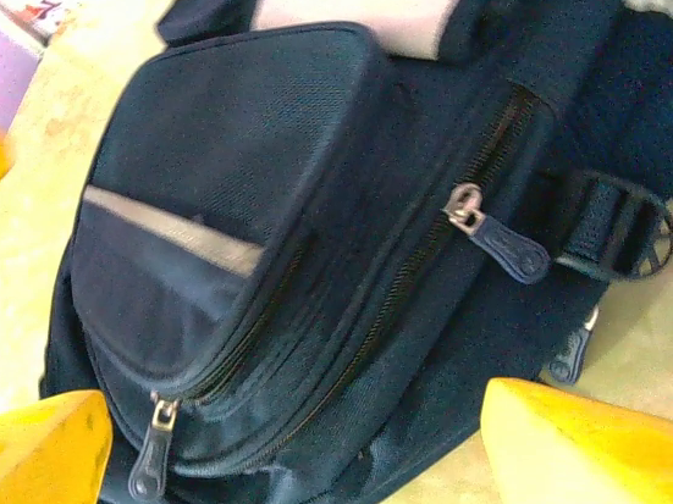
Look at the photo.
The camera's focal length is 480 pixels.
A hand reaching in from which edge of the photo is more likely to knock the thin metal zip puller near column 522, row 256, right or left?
right

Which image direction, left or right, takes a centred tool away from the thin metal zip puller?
left

